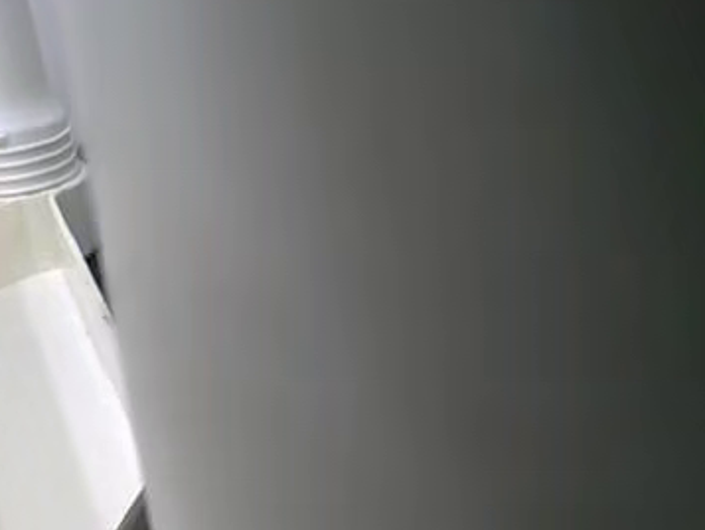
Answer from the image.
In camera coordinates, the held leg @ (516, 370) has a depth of 5.1 cm.
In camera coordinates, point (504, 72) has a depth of 4.7 cm.
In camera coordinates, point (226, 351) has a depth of 5.6 cm.
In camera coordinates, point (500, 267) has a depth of 5.0 cm.
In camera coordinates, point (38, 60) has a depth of 43.6 cm.
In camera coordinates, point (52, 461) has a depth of 25.8 cm.
